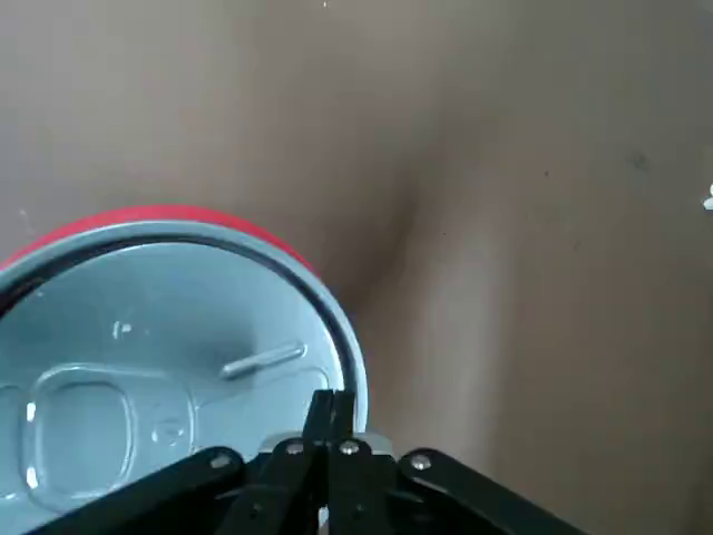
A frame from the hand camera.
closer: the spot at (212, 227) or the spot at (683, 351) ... The spot at (212, 227)
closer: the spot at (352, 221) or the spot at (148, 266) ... The spot at (148, 266)
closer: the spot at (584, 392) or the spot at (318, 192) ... The spot at (318, 192)
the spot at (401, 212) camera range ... 0.421 m
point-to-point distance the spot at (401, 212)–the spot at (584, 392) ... 0.332 m
